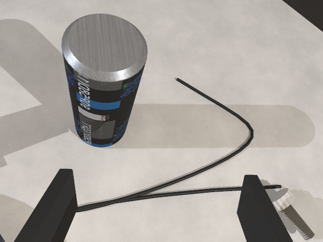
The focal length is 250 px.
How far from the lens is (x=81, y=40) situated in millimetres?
153

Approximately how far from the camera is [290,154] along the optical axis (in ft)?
1.04

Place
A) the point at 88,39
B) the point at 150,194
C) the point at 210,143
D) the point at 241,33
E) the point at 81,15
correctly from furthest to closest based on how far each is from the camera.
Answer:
the point at 241,33 → the point at 81,15 → the point at 210,143 → the point at 150,194 → the point at 88,39

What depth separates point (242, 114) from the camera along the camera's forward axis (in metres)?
0.33

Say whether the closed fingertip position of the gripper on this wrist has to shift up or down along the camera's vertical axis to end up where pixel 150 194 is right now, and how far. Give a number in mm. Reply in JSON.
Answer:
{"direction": "down", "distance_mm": 41}

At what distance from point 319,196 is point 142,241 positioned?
0.22 meters

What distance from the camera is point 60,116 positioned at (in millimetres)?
269

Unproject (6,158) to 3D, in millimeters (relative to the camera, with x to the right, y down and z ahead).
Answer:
(-146, 36, 240)

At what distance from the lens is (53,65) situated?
0.29 m

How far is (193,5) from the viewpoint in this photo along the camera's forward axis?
0.39m

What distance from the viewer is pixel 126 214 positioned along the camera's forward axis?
0.24 m

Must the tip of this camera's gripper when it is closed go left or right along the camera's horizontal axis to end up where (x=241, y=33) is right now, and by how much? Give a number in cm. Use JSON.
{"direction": "right", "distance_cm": 12.3}

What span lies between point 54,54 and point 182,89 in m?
0.16

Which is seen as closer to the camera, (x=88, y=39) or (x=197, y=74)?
(x=88, y=39)

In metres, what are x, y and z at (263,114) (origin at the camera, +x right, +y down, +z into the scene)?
(0.134, -0.009, 0.334)

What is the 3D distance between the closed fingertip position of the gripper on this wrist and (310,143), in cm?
28.9

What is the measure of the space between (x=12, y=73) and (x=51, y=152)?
3.96 inches

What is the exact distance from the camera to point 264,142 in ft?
1.04

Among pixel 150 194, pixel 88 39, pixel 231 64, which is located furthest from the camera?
pixel 231 64

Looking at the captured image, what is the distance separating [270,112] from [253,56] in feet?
0.30

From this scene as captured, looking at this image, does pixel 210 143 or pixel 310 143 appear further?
pixel 310 143

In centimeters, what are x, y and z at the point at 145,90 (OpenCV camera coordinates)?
(-1.9, -3.7, 30.6)

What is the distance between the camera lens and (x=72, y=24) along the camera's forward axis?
0.16m

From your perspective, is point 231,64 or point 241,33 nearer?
point 231,64

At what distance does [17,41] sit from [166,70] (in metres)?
0.18

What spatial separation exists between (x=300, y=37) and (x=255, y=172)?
25.7cm

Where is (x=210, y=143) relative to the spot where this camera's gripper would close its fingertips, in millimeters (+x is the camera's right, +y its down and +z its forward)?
(59, -7, 178)
